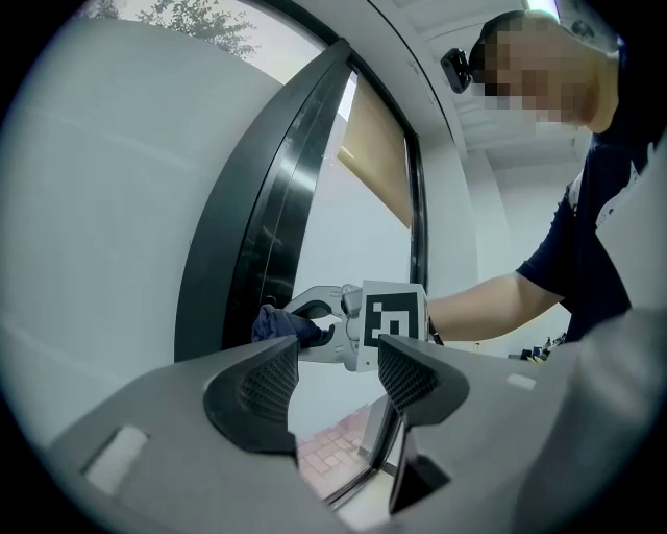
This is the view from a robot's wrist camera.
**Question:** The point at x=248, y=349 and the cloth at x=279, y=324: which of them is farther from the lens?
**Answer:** cloth at x=279, y=324

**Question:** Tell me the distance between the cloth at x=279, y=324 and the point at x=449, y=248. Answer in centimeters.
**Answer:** 95.9

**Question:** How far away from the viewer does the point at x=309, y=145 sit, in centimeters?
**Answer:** 32.3

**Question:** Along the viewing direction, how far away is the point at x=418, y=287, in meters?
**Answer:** 0.128

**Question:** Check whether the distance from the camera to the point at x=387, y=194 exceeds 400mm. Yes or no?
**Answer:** yes

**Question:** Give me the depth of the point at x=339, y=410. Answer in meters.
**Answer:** 0.394

